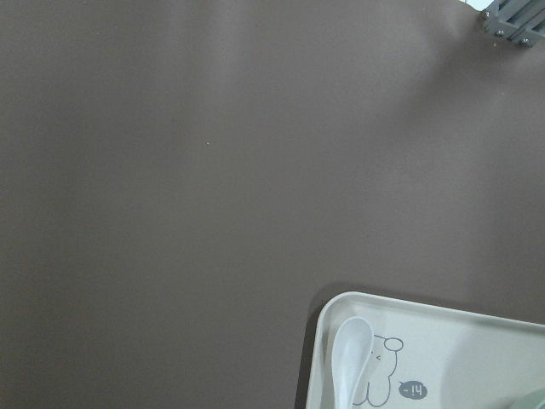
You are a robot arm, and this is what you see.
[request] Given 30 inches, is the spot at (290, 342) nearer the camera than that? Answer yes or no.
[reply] yes
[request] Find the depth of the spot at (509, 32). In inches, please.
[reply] 18.3 inches
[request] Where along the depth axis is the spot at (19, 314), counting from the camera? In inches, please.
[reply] 12.8 inches
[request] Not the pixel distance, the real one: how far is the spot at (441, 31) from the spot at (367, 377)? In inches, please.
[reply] 15.3 inches
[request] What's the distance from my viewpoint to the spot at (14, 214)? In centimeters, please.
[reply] 34.1 centimeters
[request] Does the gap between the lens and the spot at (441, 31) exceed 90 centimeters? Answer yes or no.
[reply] no
